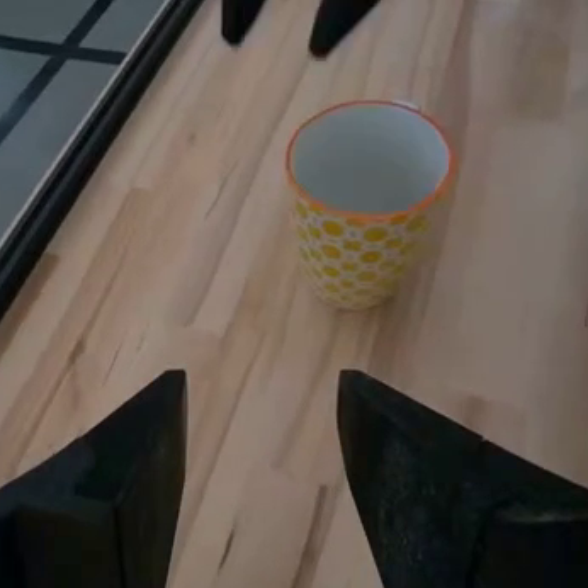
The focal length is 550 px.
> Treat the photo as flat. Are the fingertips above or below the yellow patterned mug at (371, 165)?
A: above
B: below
B
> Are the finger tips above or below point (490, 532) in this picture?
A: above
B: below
A
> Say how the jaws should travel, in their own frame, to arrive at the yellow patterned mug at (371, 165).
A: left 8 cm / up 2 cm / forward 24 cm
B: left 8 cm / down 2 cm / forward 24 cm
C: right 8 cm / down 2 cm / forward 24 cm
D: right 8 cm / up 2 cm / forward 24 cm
D
